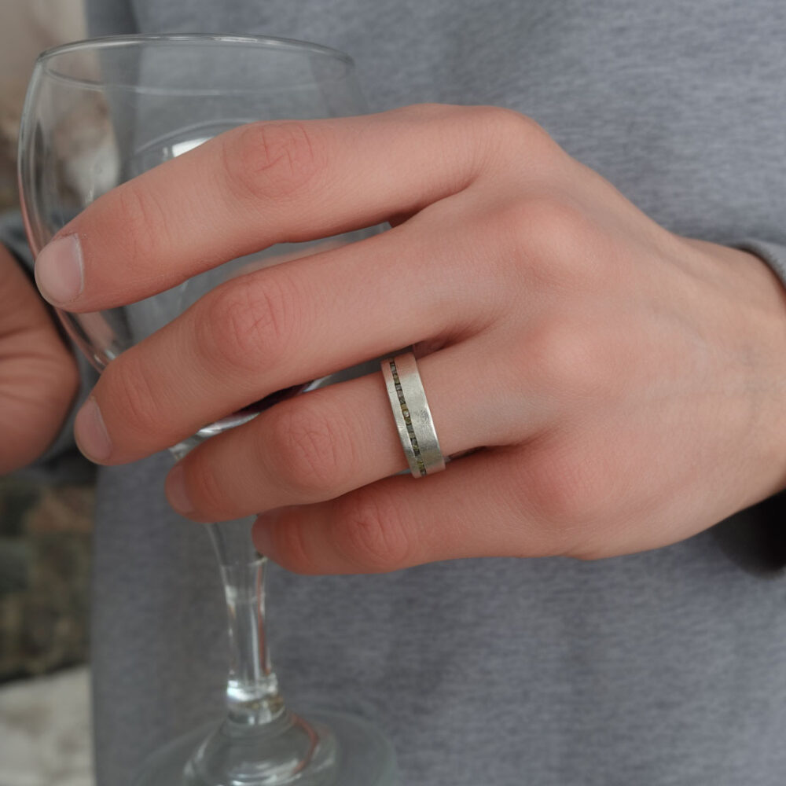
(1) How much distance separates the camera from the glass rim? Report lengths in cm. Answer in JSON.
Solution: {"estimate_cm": 21.2}
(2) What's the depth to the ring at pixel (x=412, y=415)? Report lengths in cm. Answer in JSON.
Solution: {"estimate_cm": 21.6}
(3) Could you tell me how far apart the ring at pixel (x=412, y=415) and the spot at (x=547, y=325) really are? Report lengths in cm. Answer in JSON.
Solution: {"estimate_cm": 3.1}
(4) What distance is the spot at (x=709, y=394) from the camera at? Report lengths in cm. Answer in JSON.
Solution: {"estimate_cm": 25.3}
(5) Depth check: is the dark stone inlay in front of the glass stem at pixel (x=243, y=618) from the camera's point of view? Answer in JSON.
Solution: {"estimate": true}
